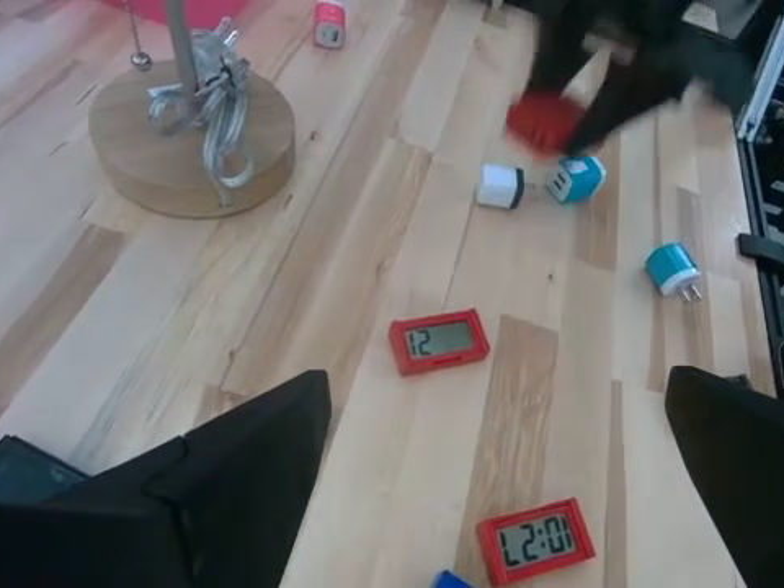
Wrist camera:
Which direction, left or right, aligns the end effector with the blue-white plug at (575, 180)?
Right, that's it.
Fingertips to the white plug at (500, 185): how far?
My estimate: 35.4 cm.
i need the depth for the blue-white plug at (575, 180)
It's about 46.5 cm away.
